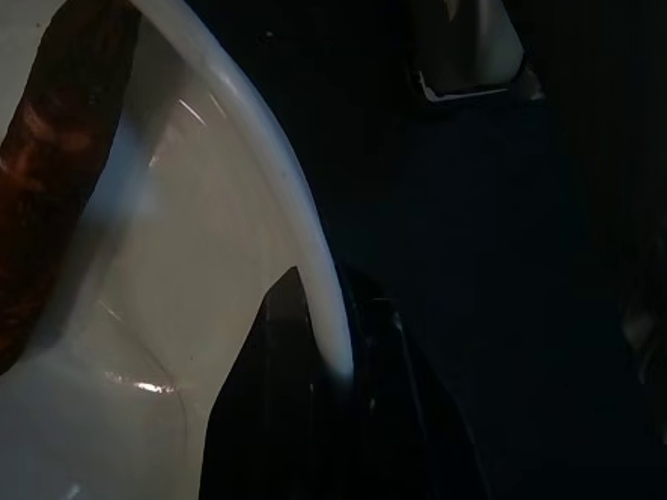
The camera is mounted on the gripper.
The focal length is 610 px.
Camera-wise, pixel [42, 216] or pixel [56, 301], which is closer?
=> pixel [42, 216]
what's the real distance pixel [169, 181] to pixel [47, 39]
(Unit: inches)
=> 1.4
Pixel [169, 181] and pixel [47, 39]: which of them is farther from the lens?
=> pixel [169, 181]
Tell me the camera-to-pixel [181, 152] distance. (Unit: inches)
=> 4.5
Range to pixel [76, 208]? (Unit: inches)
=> 4.7
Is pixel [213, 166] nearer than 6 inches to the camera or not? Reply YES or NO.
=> YES
